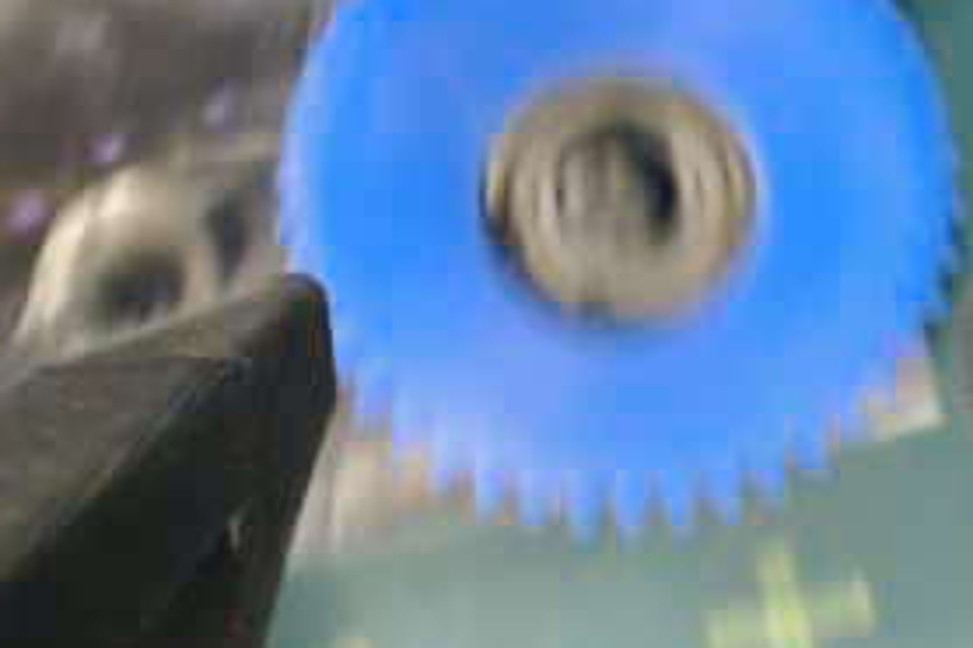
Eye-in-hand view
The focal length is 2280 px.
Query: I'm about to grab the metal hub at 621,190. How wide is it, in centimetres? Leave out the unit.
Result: 3.3
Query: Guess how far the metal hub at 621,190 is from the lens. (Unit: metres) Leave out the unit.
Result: 0.293
